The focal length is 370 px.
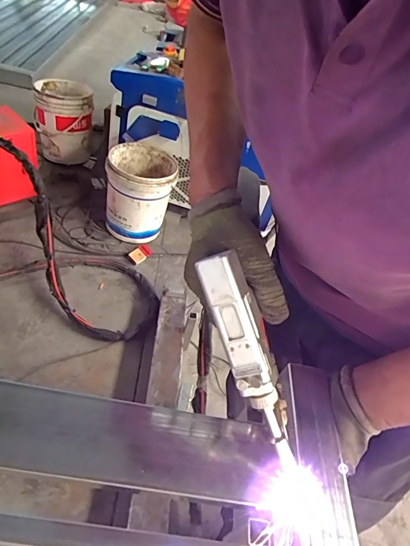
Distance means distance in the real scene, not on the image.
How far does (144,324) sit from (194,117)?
1.091 metres

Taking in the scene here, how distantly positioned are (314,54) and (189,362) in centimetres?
126.0

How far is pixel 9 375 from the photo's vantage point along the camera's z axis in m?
1.216

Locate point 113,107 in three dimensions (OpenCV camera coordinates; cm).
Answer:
(-41.2, -74.8, 164.8)

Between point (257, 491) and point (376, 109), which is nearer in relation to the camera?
point (376, 109)

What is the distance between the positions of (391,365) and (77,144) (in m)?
2.109

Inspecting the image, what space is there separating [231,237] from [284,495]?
0.254 meters

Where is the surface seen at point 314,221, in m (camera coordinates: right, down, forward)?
(0.092, -0.044, 0.310)

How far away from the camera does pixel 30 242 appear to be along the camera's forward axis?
5.181ft

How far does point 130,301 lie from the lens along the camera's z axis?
1507 millimetres

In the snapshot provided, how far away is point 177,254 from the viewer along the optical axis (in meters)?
1.801

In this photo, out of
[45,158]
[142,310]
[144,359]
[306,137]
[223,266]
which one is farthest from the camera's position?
[45,158]

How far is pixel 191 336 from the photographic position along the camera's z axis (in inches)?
53.21

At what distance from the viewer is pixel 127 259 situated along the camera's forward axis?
5.524ft

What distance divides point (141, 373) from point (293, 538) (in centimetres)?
101.3

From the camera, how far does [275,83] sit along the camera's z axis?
10.38 inches

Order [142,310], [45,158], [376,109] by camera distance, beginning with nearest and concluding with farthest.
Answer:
[376,109], [142,310], [45,158]

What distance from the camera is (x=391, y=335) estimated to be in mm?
418

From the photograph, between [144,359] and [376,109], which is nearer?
[376,109]

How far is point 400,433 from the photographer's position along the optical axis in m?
0.417

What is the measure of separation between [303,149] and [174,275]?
140.8 cm

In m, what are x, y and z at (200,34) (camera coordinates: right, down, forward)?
(-0.005, -0.269, 0.409)
